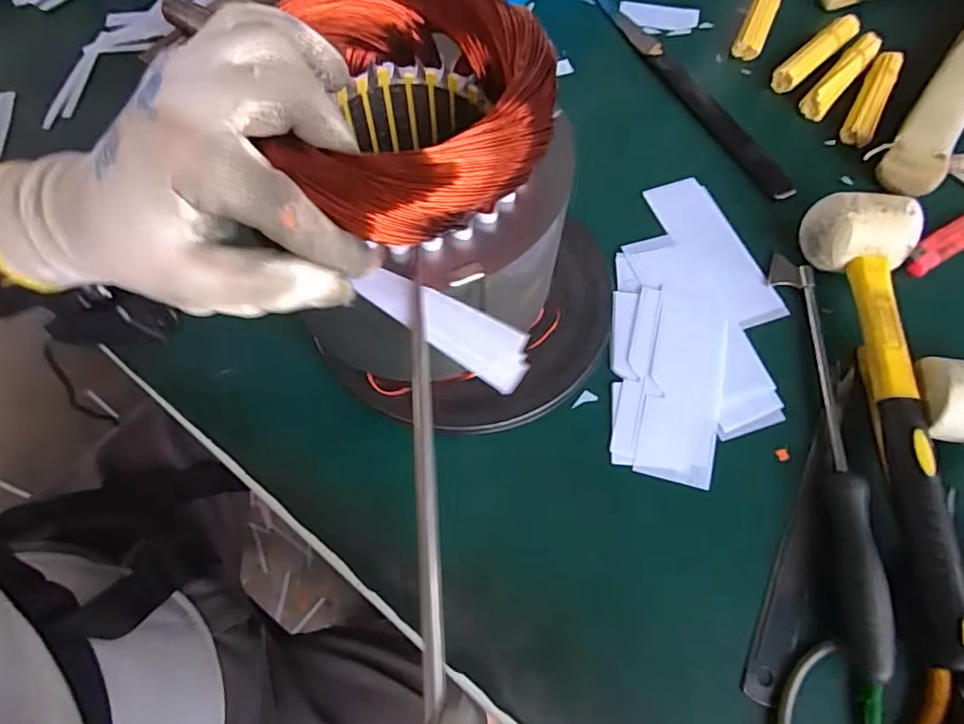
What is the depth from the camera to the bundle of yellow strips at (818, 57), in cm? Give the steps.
Edges: (772, 90), (856, 16)
True span parallel to the image plane ≈ 9.5 cm
Span in the image = √((856 − 772)² + (90 − 16)²) = 112 px
Focal length ≈ 550 px
Depth = focal length × true span / span in the image = 550 × 9.5 / 112 = 46.7 cm
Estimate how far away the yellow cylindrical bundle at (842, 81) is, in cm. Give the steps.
Edges: (878, 35), (804, 118)
True span parallel to the image plane ≈ 9.2 cm
Span in the image = √((878 − 804)² + (118 − 35)²) = 111 px
Depth = focal length × true span / span in the image = 550 × 9.2 / 111 = 45.6 cm
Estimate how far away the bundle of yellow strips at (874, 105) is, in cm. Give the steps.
Edges: (890, 51), (851, 147)
True span parallel to the image plane ≈ 8.2 cm
Span in the image = √((890 − 851)² + (147 − 51)²) = 104 px
Depth = focal length × true span / span in the image = 550 × 8.2 / 104 = 43.4 cm
